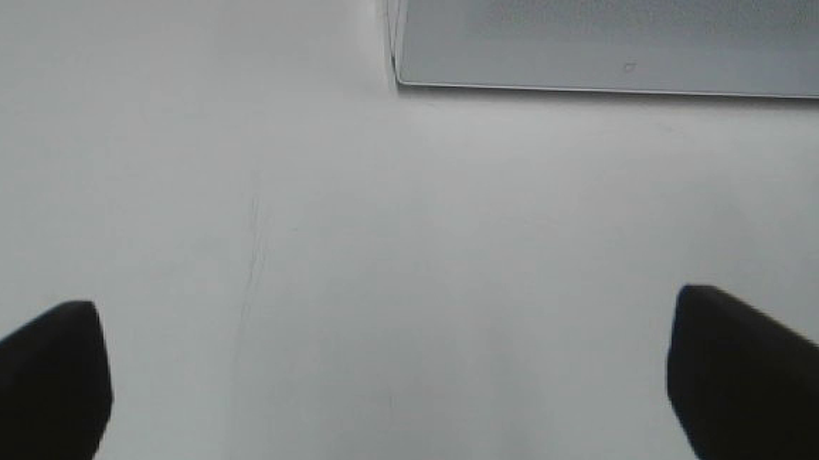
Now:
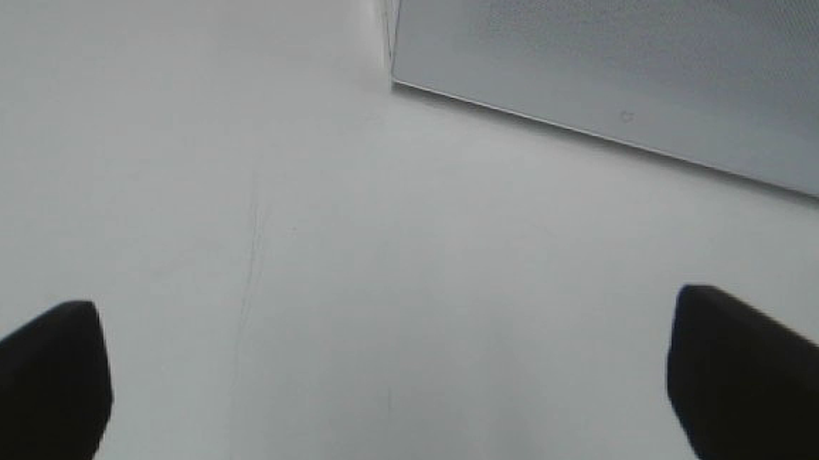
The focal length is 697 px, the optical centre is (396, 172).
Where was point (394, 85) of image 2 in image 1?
[398, 85]
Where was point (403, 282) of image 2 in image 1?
[405, 284]
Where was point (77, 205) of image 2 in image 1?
[77, 206]
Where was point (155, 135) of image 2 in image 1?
[155, 135]
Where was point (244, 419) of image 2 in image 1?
[245, 422]
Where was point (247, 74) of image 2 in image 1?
[247, 74]
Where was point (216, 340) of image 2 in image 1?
[217, 342]
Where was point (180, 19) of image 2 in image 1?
[180, 18]
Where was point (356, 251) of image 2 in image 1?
[357, 252]
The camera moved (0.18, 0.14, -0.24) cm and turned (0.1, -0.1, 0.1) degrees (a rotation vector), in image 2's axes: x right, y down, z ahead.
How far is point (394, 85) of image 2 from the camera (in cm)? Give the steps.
Match in image 1: (398, 85)
Lens distortion: small
With the camera's turn undone = (398, 85) rotated by (-0.1, 0.1, -0.1) degrees = (399, 86)
Shift in x = 399 - 394 = 5 px, too small to triangulate
Estimated depth: about 54.4 cm
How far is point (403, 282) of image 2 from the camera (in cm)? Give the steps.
Match in image 1: (405, 284)
Lens distortion: small
With the camera's turn undone = (405, 284) rotated by (-0.1, 0.1, -0.1) degrees = (406, 285)
Shift in x = 406 - 403 = 3 px, too small to triangulate
Estimated depth: about 42.2 cm
